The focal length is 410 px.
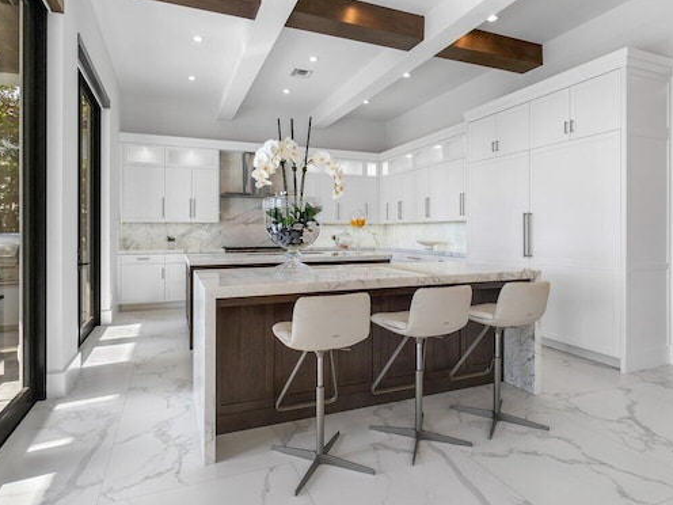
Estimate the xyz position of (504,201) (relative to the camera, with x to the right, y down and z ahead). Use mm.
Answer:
(1809, -552, 4471)

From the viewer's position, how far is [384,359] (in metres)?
2.79

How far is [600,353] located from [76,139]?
466cm

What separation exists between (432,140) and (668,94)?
281 centimetres

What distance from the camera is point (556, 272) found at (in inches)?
155

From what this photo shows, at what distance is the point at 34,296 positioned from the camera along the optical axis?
263 centimetres

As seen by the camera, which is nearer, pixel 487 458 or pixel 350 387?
pixel 487 458

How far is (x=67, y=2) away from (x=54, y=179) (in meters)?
1.29

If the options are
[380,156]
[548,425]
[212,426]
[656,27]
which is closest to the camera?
[212,426]

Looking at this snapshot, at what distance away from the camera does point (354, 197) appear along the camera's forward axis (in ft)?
23.9

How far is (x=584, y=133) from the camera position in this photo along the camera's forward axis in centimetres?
363

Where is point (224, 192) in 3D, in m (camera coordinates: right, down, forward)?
(-1.79, -0.97, 6.54)

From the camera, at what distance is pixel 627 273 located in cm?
337

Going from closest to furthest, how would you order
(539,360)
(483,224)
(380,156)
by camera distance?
(539,360), (483,224), (380,156)

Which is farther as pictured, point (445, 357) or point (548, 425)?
point (445, 357)

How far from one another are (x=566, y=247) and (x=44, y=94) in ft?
14.2

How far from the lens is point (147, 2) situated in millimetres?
3628

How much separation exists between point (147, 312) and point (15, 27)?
408cm

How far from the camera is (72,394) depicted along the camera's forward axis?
2.86 m

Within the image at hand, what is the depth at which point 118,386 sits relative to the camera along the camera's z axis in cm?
303

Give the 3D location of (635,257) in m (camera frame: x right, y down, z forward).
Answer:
(2.45, 0.04, 3.42)

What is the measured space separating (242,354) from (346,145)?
5945 millimetres

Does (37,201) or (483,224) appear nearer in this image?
(37,201)
